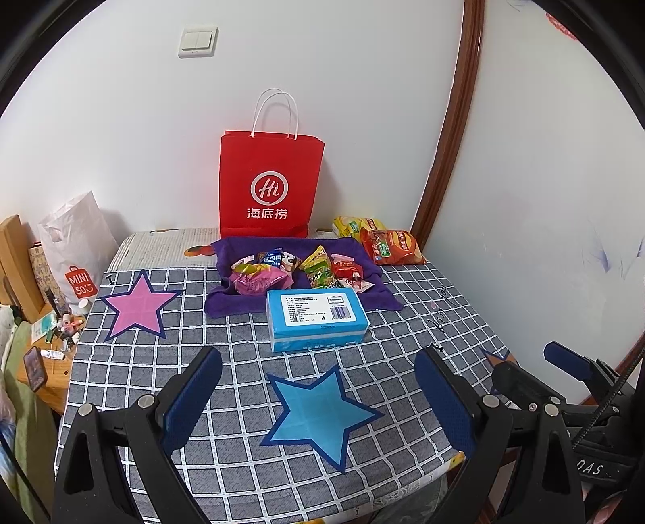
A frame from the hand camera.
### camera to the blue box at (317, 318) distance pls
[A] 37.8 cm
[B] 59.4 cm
[A]

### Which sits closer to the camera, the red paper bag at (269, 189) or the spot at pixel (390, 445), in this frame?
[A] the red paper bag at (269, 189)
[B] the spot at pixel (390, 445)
[B]

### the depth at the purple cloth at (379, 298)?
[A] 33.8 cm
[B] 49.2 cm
[B]

